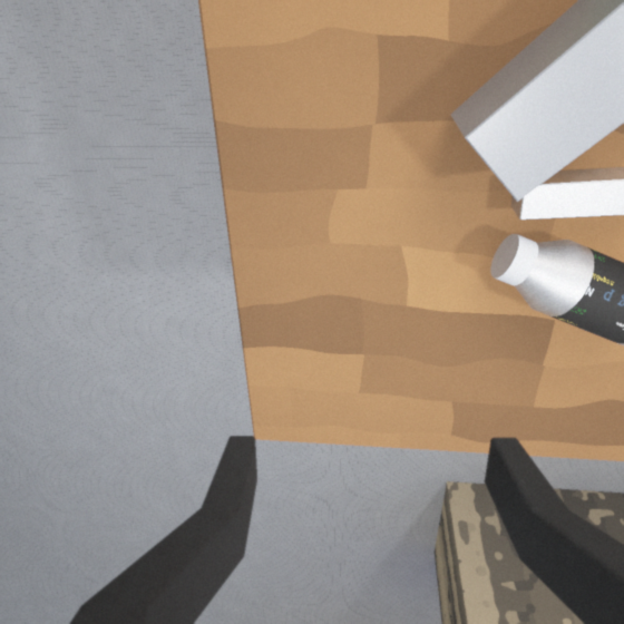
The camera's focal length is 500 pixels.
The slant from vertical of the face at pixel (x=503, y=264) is 1 degree.
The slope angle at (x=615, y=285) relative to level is 40 degrees.
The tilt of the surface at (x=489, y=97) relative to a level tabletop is 90 degrees.
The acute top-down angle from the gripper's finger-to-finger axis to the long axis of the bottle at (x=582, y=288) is 21 degrees.
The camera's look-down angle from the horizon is 57 degrees.
